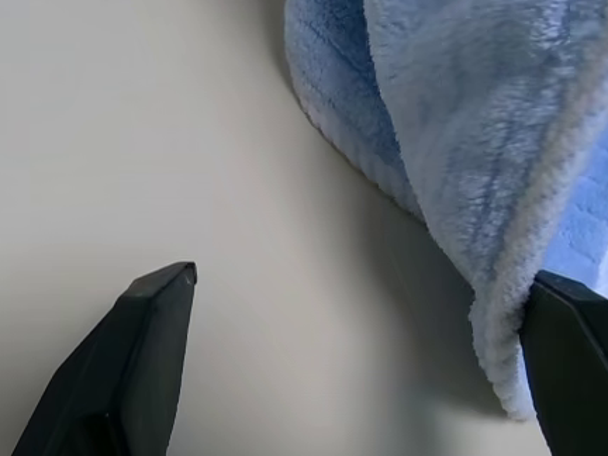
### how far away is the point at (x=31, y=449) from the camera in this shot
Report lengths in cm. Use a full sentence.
In camera coordinates, the point at (x=31, y=449) has a depth of 6.8 centimetres.

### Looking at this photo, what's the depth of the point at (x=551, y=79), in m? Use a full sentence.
Along the camera's viewing axis, the point at (x=551, y=79) is 0.108 metres out.

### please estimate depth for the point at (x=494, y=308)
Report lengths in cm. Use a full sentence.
The estimated depth of the point at (x=494, y=308) from the camera is 11.5 centimetres.

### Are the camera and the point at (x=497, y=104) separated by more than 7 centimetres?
Yes.

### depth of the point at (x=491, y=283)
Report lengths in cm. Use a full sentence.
The point at (x=491, y=283) sits 11.5 centimetres from the camera.

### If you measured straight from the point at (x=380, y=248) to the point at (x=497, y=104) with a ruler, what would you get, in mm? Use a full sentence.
Measured point to point, the point at (x=380, y=248) and the point at (x=497, y=104) are 66 millimetres apart.

